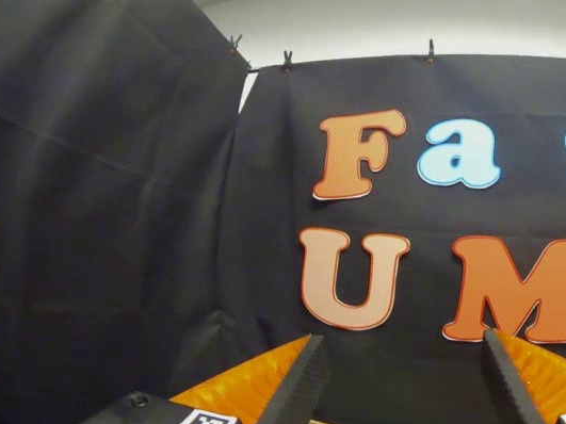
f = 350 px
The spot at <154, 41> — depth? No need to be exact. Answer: about 88cm
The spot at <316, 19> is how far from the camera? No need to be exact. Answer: about 203cm
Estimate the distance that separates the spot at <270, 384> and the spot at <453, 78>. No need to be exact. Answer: about 112cm
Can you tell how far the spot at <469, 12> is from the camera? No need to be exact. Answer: about 154cm
